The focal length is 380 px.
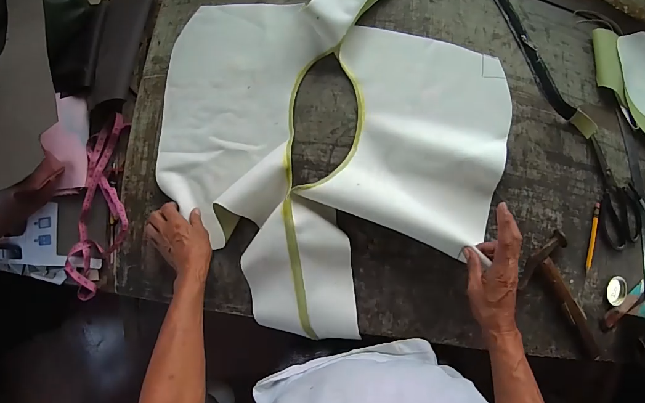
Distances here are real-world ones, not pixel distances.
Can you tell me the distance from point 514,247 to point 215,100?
0.50 meters

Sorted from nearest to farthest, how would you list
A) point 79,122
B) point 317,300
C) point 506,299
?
point 506,299
point 317,300
point 79,122

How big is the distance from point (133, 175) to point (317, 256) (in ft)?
1.16

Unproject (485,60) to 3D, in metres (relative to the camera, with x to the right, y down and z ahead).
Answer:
(0.273, -0.251, 0.572)

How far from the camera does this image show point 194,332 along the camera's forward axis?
43.6cm

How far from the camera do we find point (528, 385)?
1.236ft

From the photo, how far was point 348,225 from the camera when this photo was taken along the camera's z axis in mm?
578

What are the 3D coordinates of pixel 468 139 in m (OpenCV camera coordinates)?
(0.225, -0.103, 0.555)

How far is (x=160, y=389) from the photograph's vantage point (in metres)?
0.35

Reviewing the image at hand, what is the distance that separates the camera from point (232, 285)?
58.1 centimetres

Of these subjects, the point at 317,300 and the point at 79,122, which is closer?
the point at 317,300

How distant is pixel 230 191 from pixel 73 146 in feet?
1.24

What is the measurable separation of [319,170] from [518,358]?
39.1cm

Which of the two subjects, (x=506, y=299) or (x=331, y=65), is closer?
(x=506, y=299)

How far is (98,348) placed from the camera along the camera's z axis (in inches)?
56.25

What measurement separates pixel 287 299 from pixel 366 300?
0.12 m

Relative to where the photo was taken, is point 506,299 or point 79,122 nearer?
point 506,299

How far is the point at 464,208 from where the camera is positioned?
55.3 centimetres

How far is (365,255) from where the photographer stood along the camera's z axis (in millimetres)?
570

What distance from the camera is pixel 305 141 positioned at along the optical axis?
1.941 feet

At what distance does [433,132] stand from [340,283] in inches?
10.78

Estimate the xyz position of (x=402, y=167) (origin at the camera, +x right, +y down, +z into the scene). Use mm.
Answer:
(117, -52, 553)

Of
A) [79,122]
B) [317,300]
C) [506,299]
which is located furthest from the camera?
[79,122]
